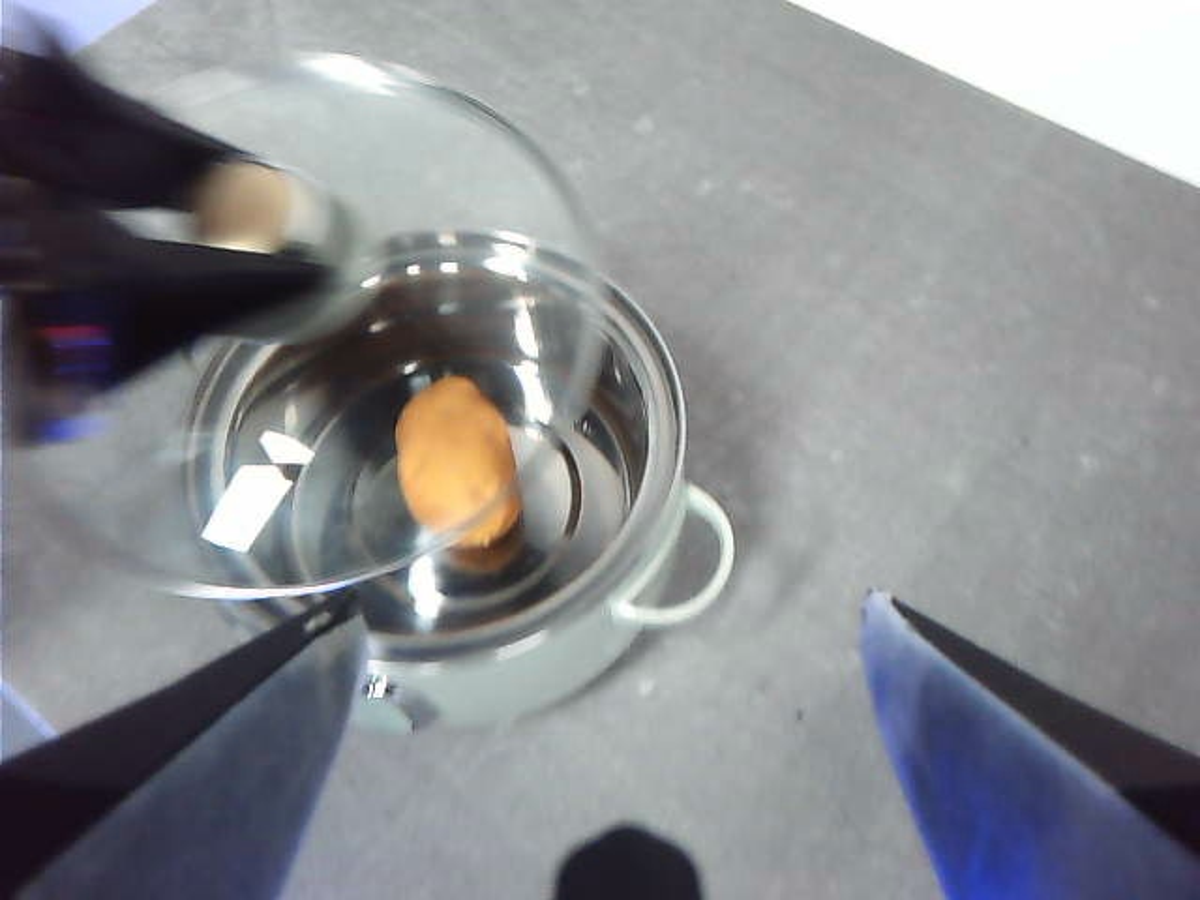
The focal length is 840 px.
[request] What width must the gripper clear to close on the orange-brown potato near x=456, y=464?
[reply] about 0.059 m
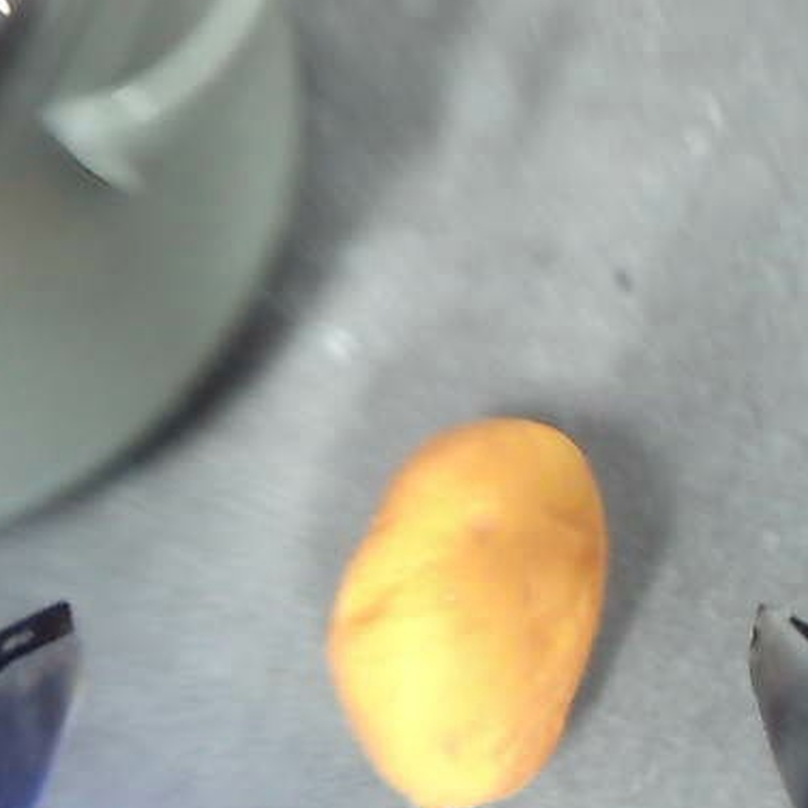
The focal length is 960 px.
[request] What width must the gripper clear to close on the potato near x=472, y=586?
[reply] about 0.060 m
